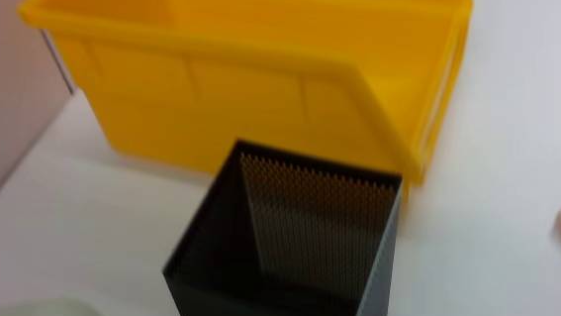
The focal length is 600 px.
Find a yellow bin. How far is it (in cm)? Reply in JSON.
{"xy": [328, 61], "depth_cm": 26.7}
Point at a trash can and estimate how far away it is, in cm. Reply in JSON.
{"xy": [278, 269], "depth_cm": 32.5}
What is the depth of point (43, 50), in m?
0.43
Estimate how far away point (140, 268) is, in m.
0.36
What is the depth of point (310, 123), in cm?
31.0
